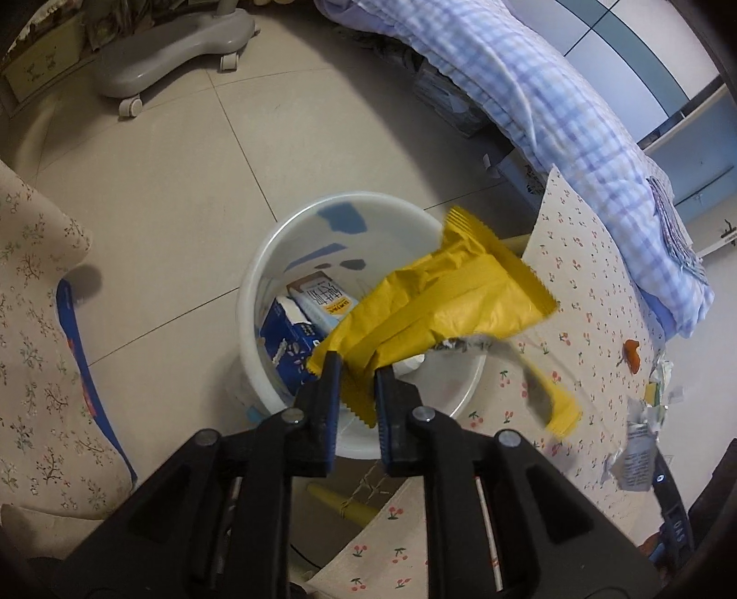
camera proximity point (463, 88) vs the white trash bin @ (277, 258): the white trash bin @ (277, 258)
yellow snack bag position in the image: (442, 304)
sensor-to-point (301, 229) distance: 18.4 cm
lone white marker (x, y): lone white marker not visible
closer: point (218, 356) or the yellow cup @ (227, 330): not found
